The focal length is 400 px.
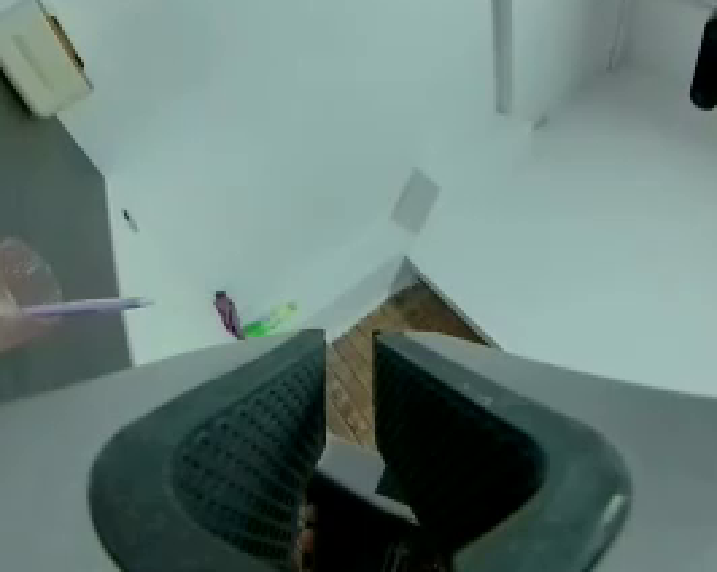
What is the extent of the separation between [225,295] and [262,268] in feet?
0.463

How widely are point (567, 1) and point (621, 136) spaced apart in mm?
627

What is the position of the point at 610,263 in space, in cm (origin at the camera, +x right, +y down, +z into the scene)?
(84.1, -3.2, 128.8)

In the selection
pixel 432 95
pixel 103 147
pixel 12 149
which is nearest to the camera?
pixel 12 149

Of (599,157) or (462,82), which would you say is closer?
(462,82)

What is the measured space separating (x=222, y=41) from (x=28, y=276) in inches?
26.01

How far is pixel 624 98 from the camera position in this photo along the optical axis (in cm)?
156.2

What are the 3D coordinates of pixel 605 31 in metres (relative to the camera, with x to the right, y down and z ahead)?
(1.138, -1.040, 1.413)

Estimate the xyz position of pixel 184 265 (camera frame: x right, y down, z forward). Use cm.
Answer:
(-47.2, -3.7, 108.3)

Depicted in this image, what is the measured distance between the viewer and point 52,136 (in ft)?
1.928

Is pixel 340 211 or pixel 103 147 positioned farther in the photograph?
pixel 340 211

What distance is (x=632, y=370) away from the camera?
114.5 cm

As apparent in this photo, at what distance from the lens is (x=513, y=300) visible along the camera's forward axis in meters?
1.325

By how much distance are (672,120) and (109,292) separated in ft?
6.816

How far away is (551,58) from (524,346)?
1.056 m

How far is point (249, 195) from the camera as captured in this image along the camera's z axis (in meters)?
1.038

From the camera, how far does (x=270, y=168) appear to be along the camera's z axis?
1013 mm

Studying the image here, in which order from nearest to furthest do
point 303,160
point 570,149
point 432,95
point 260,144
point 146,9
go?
point 146,9 < point 260,144 < point 303,160 < point 432,95 < point 570,149

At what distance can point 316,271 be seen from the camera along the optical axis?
1381 mm

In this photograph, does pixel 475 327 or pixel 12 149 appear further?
pixel 475 327

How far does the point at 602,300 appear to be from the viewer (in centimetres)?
125.0

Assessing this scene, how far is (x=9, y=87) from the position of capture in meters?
0.471

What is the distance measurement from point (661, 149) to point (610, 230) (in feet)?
1.622
